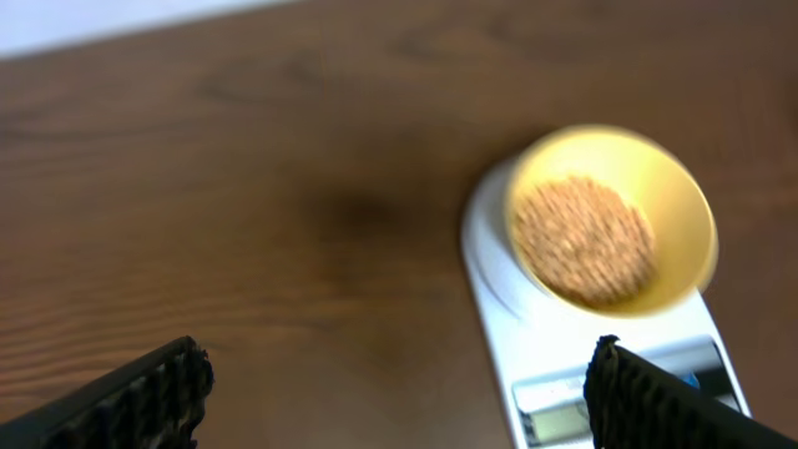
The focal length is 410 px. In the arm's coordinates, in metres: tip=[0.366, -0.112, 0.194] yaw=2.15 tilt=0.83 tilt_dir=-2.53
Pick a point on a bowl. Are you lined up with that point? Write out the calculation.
Bowl: pixel (605, 154)
Going straight down, the gripper lands at: (409, 378)
Offset right in the picture: about 0.128 m
Offset up in the picture: about 0.137 m
Picture right, in the arm's axes = (cos(yaw), sin(yaw)) = (cos(2.15), sin(2.15)) = (-0.547, 0.837)
Picture up, in the arm's axes = (-sin(yaw), cos(yaw)) = (-0.837, -0.547)
Move = offset right * picture right + offset up * picture up = 0.128 * (-0.547, 0.837) + 0.137 * (-0.837, -0.547) = (-0.185, 0.032) m
New position = tip + move = (0.366, -0.112) + (-0.185, 0.032) = (0.181, -0.080) m
Length of the move = sqrt((-0.185)^2 + 0.032^2) = 0.188 m
Lined up (within 0.02 m)? 0.188 >= 0.02, so no
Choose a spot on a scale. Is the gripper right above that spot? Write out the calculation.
Scale: pixel (544, 332)
Going straight down, the gripper lands at: (409, 378)
Offset right in the picture: about 0.090 m
Offset up in the picture: about 0.030 m
Picture right, in the arm's axes = (cos(yaw), sin(yaw)) = (cos(2.15), sin(2.15)) = (-0.547, 0.837)
Picture up, in the arm's axes = (-sin(yaw), cos(yaw)) = (-0.837, -0.547)
Move = offset right * picture right + offset up * picture up = 0.090 * (-0.547, 0.837) + 0.030 * (-0.837, -0.547) = (-0.074, 0.059) m
New position = tip + move = (0.366, -0.112) + (-0.074, 0.059) = (0.292, -0.053) m
Length of the move = sqrt((-0.074)^2 + 0.059^2) = 0.095 m
Lined up (within 0.02 m)? 0.095 >= 0.02, so no
